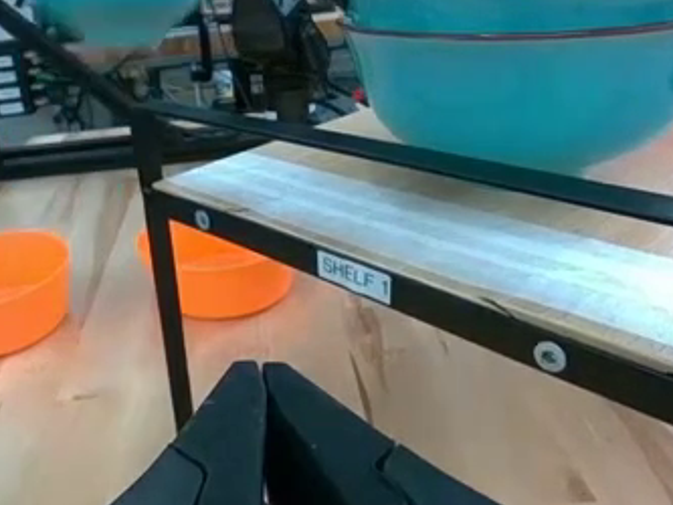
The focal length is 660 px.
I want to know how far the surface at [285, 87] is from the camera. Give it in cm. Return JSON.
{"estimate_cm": 72.3}
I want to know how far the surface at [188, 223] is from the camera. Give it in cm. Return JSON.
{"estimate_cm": 25.6}
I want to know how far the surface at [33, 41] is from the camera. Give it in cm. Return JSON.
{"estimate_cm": 66.2}
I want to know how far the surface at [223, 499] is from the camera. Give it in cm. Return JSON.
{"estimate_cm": 6.1}
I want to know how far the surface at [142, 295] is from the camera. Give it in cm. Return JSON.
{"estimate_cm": 46.5}
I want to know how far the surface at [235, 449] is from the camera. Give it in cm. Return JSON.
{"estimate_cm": 7.2}
